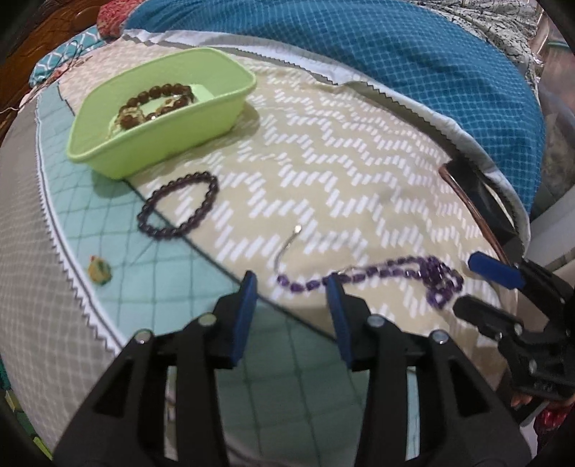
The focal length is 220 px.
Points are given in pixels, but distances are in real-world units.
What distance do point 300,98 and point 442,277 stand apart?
9.09 inches

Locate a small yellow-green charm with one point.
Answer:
(100, 274)

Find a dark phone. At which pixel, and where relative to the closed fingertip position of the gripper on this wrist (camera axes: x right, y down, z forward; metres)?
[478,201], offset (0.218, -0.065, 0.056)

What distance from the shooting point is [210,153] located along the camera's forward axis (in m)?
0.166

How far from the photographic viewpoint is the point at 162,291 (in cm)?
11.0

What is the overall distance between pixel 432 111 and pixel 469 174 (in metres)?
0.092

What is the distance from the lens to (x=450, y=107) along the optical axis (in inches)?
7.88

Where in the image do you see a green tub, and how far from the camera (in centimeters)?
(229, 107), 15.1 centimeters

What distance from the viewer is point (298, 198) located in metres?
0.151

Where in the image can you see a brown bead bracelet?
[155, 100]

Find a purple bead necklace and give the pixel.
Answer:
(380, 273)

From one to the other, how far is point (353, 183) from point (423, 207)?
68 millimetres

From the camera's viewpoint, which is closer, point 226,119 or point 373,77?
point 226,119

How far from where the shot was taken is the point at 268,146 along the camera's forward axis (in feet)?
0.581

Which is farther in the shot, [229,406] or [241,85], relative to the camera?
[241,85]

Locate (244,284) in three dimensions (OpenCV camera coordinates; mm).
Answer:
(-22, 28, 104)

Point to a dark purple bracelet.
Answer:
[180,212]

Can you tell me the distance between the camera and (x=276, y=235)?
5.35 inches

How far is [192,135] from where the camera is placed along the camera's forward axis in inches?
6.06

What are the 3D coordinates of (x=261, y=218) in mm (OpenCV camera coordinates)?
(-18, -6, 140)

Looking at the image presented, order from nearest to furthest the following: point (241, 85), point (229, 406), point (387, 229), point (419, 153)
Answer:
point (229, 406), point (387, 229), point (241, 85), point (419, 153)

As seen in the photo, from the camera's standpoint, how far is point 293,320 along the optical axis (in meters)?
0.112

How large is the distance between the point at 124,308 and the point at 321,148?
192mm
